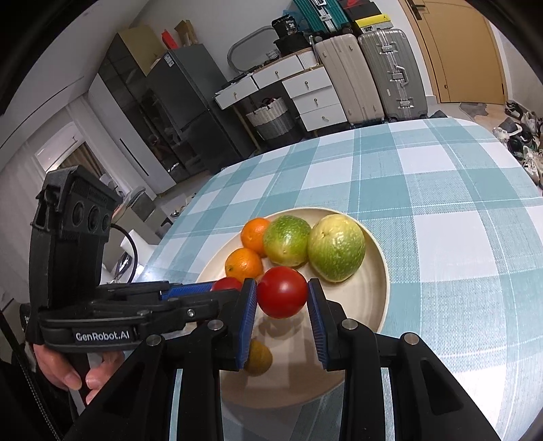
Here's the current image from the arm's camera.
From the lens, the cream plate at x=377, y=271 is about 152mm away.
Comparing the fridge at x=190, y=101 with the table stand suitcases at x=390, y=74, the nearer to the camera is the table stand suitcases.
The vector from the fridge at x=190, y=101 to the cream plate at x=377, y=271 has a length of 2236mm.
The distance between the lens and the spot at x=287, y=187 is 357mm.
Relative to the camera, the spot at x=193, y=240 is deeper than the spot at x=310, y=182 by 55mm.
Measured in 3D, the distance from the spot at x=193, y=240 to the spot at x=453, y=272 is 413mm.
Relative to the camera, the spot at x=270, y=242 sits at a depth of 189mm.
